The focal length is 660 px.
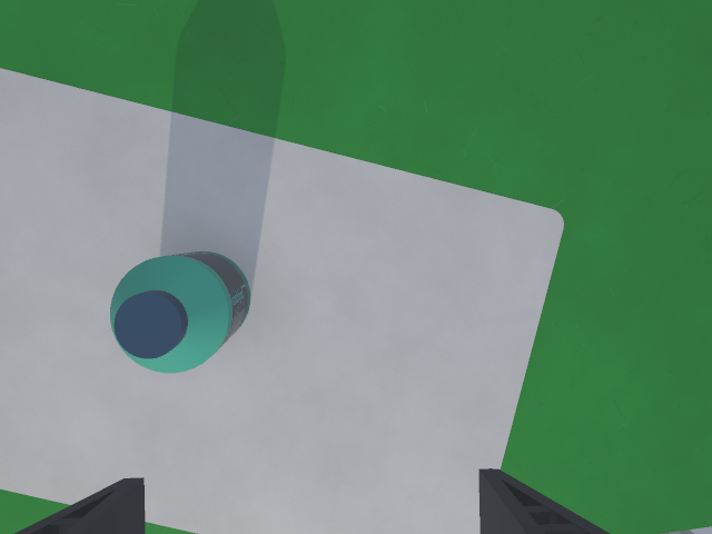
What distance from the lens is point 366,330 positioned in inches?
16.94

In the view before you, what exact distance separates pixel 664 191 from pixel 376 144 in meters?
0.191

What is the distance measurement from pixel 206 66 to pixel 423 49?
0.138 meters

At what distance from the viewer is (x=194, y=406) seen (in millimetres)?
429

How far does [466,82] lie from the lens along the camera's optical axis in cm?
42.4

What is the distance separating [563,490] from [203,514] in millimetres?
239

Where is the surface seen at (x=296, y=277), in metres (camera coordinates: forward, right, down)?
(0.427, -0.038, 0.007)

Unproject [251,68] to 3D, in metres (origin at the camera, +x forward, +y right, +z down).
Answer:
(0.419, -0.066, -0.126)

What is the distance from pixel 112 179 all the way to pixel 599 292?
32.2 cm

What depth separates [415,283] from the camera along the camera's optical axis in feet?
1.410

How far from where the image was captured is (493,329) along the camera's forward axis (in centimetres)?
43.3

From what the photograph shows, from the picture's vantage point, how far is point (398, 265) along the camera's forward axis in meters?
0.429

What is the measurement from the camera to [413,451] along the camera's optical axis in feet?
1.428

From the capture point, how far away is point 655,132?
0.430 meters
